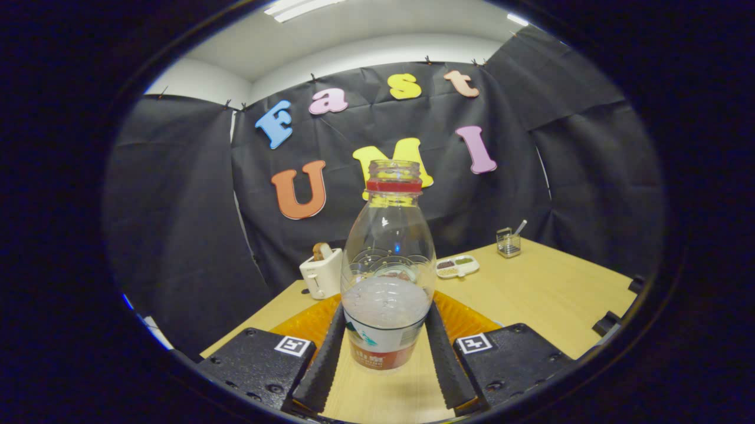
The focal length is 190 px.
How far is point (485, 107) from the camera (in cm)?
83.2
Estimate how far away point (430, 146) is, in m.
0.897
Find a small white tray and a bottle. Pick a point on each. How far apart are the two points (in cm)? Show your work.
Small white tray: at (449, 270), depth ~ 64.3 cm
Bottle: at (389, 251), depth ~ 9.6 cm
Gap across the image ~ 32.4 cm
Depth gap = 64.3 - 9.6 = 54.7 cm
Distance = sqrt(gap across the image**2 + depth gap**2) = sqrt(32.4**2 + 54.7**2) = 63.6 cm
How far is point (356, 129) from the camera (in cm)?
91.8
